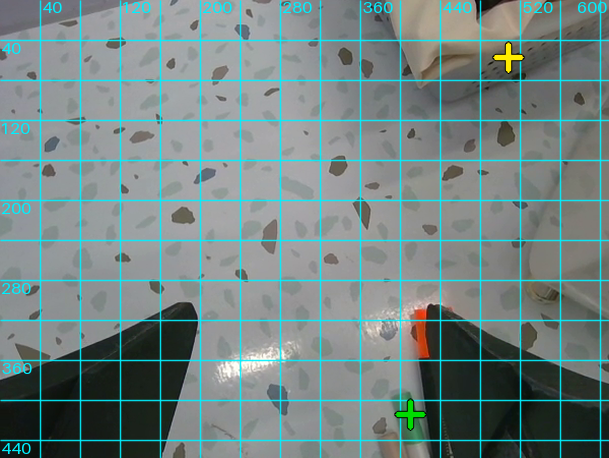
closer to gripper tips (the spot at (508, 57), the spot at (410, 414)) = the spot at (410, 414)
